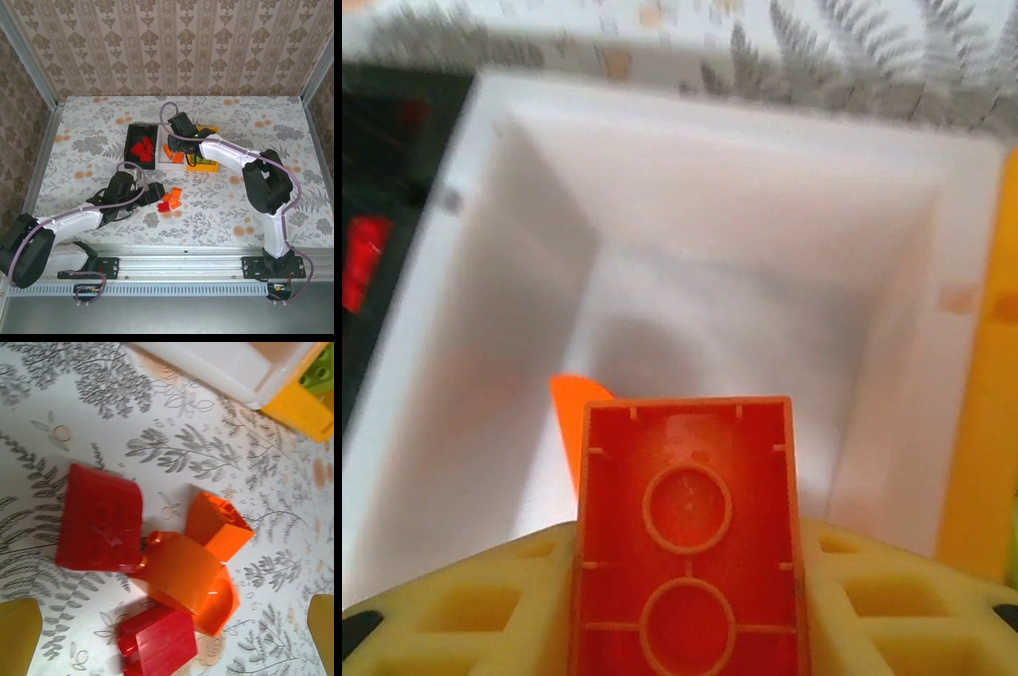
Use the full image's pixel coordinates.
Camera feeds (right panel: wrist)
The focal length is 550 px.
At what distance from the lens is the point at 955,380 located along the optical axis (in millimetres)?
101

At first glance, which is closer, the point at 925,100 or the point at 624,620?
the point at 624,620

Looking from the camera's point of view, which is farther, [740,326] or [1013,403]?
[740,326]

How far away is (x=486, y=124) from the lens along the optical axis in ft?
0.43

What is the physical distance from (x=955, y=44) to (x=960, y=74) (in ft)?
0.04

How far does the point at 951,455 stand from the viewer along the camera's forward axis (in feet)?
0.32

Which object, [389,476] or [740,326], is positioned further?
[740,326]

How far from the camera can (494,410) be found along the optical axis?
6.15 inches

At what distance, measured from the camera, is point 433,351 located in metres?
0.12

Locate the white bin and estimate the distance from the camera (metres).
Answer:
(787, 211), 0.141 metres

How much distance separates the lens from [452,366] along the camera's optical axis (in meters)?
0.13

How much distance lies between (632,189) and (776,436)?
0.304 ft

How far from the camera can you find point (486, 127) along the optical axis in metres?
0.13

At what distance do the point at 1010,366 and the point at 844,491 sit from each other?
0.211 ft

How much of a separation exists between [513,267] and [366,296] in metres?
0.04

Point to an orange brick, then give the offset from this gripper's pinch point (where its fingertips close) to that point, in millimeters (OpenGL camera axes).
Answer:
[688,522], offset (0, 9, 15)

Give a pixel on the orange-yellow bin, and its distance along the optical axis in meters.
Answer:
(991, 352), 0.101 meters

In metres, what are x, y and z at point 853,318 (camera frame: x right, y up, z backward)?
(0.057, 0.006, -0.181)

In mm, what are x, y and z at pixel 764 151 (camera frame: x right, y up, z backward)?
(18, 41, -120)

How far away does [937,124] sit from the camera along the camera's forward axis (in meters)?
0.20
